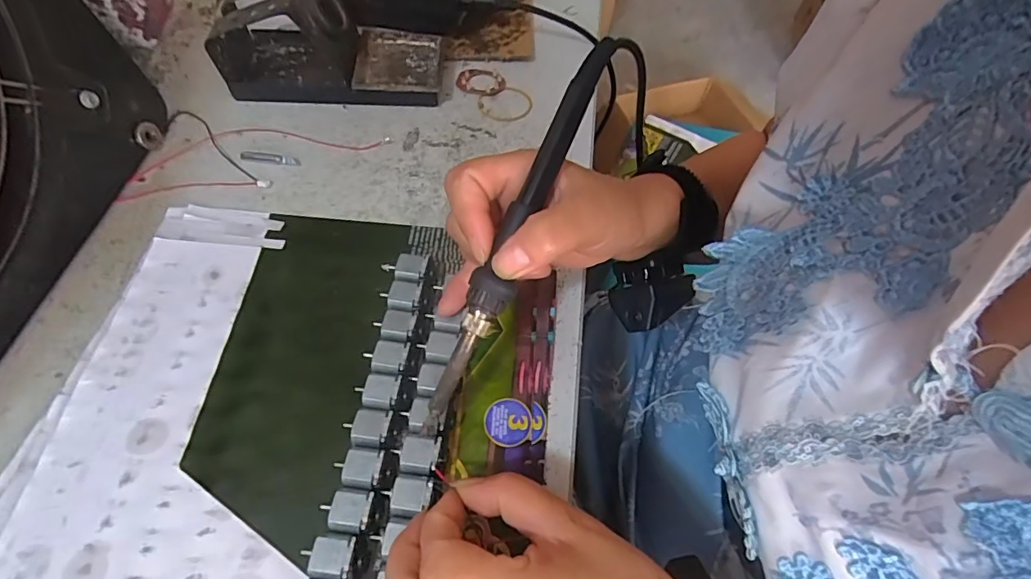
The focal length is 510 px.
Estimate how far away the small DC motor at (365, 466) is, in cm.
25.2
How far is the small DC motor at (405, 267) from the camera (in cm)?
31.5
